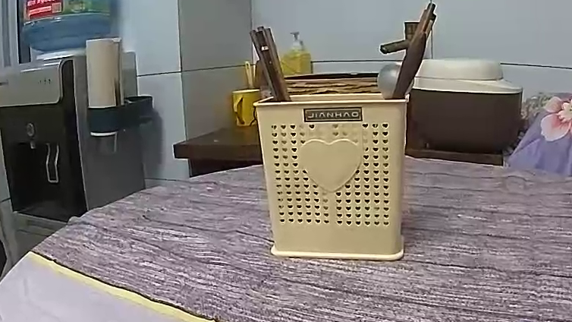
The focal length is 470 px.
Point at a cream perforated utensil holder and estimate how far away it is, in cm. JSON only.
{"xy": [333, 151], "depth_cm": 42.6}
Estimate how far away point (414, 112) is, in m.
0.962
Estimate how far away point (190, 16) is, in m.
1.168
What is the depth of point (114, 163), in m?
1.159
